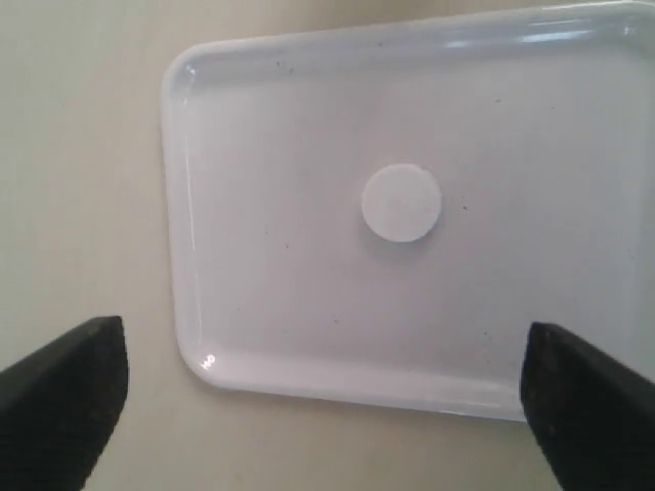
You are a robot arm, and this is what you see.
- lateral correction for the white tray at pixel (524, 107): Right by 0.093 m
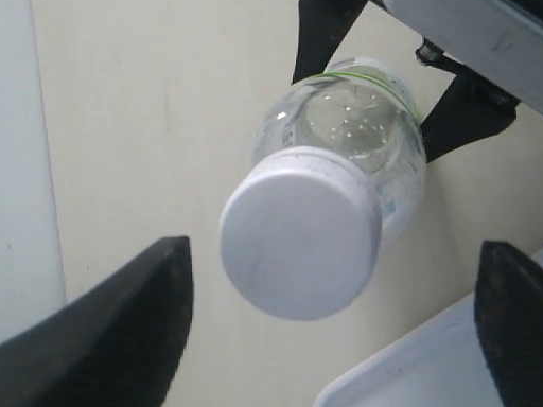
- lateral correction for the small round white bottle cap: Left by 0.009 m
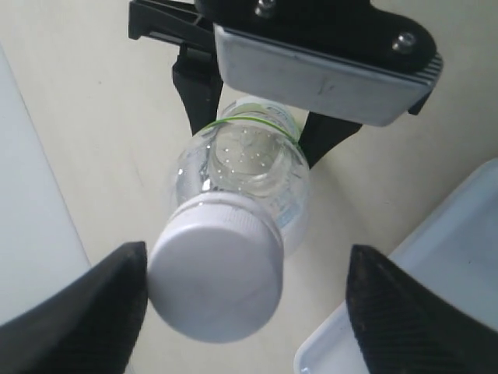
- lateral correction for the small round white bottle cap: Left by 0.010 m
